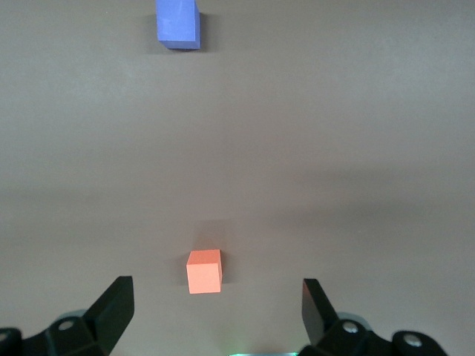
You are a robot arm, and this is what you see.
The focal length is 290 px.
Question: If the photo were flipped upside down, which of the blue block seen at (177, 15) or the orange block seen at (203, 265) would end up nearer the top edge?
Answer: the orange block

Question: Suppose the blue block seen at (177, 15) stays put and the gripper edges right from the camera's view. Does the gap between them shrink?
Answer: no

